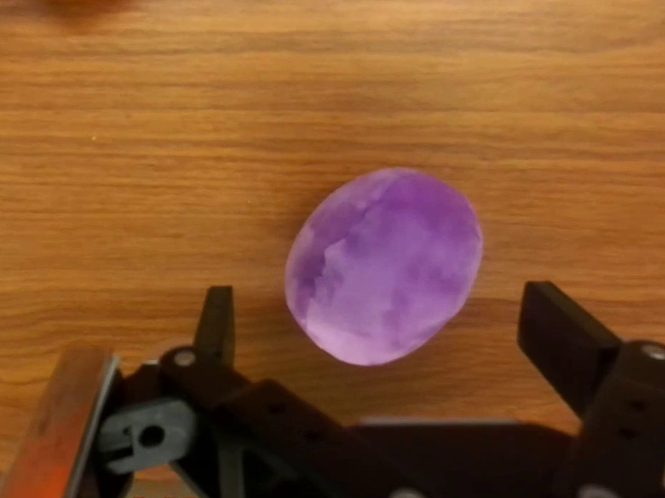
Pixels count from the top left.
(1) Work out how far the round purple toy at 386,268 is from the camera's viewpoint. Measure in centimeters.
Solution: 17.3 cm or so.
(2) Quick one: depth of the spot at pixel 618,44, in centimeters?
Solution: It's about 20.6 cm away.
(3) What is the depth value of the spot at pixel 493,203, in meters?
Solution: Looks like 0.223 m.
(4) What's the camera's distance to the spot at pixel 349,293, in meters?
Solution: It's roughly 0.176 m from the lens.
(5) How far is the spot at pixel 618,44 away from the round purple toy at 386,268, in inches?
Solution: Approximately 4.9 in.
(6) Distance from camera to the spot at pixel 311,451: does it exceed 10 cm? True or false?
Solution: False.
